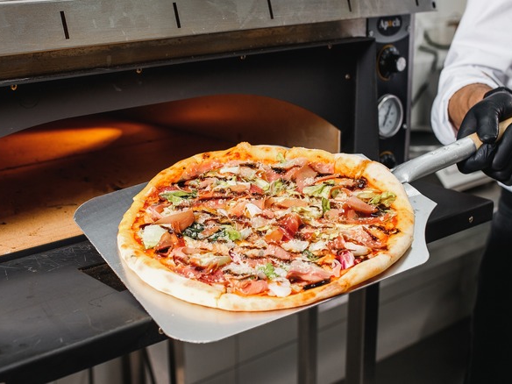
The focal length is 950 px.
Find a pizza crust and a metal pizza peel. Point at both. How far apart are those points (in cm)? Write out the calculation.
Pizza crust: pixel (262, 301), depth ≈ 97.2 cm
Metal pizza peel: pixel (206, 317), depth ≈ 96.2 cm
Offset across the image ≈ 5.9 cm
Depth offset = 97.2 - 96.2 = 1.0 cm
Distance = √(offset across the image² + depth offset²) = √(5.9² + 1.0²) = 6.0 cm
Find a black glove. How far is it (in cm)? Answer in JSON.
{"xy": [487, 129], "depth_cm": 116.8}
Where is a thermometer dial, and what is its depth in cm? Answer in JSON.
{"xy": [389, 116], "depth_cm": 135.6}
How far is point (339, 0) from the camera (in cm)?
124.0
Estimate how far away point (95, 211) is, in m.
1.125
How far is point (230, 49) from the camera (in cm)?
118.0
